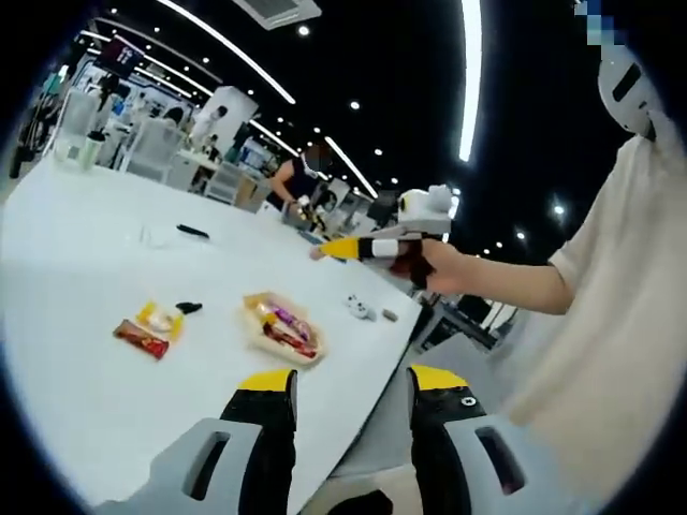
pixel (x=173, y=179) distance to camera = 2.02 metres
farther from camera (pixel (x=500, y=111) vs pixel (x=395, y=252)) = pixel (x=500, y=111)
estimated depth of pixel (x=178, y=180) = 2.10 metres
